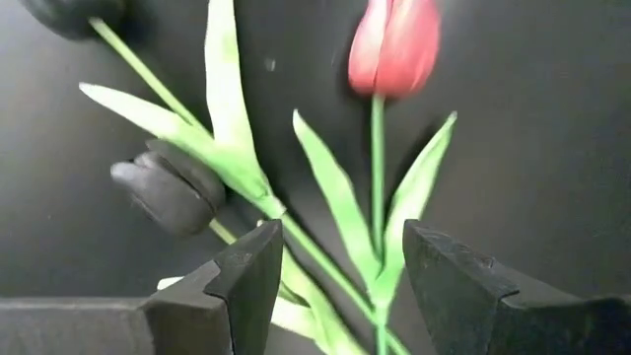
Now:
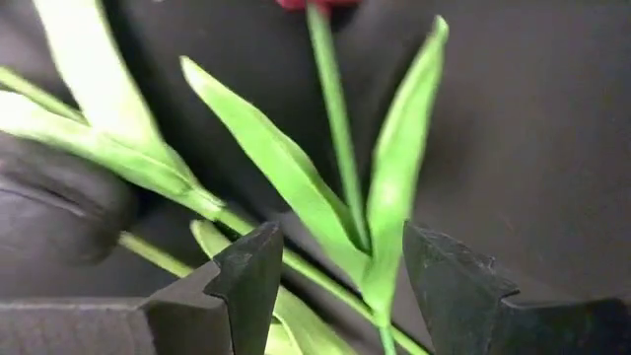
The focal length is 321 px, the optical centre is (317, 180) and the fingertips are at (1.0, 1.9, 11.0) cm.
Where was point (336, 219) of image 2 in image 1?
[365, 233]
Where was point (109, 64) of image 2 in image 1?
[239, 105]
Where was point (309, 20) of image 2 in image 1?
[372, 103]
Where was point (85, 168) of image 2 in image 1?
[202, 168]
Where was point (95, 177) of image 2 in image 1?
[208, 176]
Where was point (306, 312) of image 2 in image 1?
[325, 302]
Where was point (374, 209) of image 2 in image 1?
[391, 229]
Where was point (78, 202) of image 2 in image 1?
[198, 190]
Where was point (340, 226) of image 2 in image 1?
[367, 238]
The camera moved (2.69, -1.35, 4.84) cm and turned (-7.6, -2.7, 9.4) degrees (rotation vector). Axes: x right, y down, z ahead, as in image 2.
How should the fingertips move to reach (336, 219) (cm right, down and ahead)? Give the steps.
Match in image 1: (365, 233)
Lens distortion: small
Without the rotation = (365, 233) rotated by (7.6, 2.7, -9.4) degrees = (384, 181)
Parallax in x = 384 - 336 = 48 px
Pixels from centre = 384 - 317 = 67 px
Depth = (focal length × move right - pixels from centre × move ahead) / parallax = (321 × 2.69 - 67 × 4.84) / 48 = (863.49 - 324.28) / 48 = 539.21 / 48 = 11.2 cm
Right of the camera = (x - centre x) × depth / focal length = (336 - 317) × 11.2 / 321 = 0.7 cm
Down from the camera = (y - centre y) × depth / focal length = (219 - 180) × 11.2 / 321 = 1.4 cm
From the fingertips = (right, down, depth) - fingertips = (0.7, 1.4, 11.2) - (1.0, 1.9, 11.0) = (-0.3, -0.5, 0.2) cm
Between the fingers? yes
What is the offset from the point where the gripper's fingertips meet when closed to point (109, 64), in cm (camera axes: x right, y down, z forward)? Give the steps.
Match in image 1: (239, 105)
Lens distortion: small
Without the rotation = (239, 105) rotated by (7.6, 2.7, -9.4) degrees = (237, 73)
Parallax in x = 237 - 109 = 128 px
Pixels from centre = 237 - 317 = -80 px
Depth = (focal length × move right - pixels from centre × move ahead) / parallax = (321 × 2.69 - (-80) × 4.84) / 128 = (863.49 - (-387.2)) / 128 = 1250.69 / 128 = 9.8 cm
Right of the camera = (x - centre x) × depth / focal length = (109 - 317) × 9.8 / 321 = -6.4 cm
Down from the camera = (y - centre y) × depth / focal length = (64 - 180) × 9.8 / 321 = -3.5 cm
From the fingertips = (right, down, depth) - fingertips = (-6.4, -3.5, 9.8) - (1.0, 1.9, 11.0) = (-7.4, -5.4, -1.2) cm
Between the fingers? no
